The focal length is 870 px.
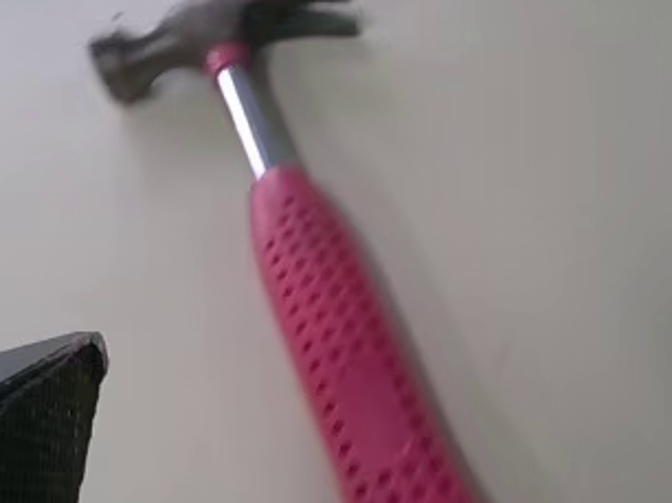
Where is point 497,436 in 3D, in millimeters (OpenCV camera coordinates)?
(30, 34, 160)

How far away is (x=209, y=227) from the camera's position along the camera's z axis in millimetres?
209

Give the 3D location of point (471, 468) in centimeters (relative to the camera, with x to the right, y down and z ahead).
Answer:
(2.5, 4.0, 15.8)

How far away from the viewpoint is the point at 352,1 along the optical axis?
0.819 feet

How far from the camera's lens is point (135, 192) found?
22.3cm

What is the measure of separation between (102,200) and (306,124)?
0.186ft

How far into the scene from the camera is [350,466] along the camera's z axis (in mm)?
152

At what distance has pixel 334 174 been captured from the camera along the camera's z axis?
0.211 m

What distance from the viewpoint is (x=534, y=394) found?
164 millimetres

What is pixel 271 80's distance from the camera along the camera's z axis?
23.8 cm

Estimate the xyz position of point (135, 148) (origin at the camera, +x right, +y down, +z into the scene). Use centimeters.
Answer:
(-5.4, -2.8, 23.3)

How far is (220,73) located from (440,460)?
0.420 feet

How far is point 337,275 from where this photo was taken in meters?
0.177

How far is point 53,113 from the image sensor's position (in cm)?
25.1

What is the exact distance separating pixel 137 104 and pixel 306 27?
52 mm

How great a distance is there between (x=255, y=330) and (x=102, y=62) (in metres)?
0.098
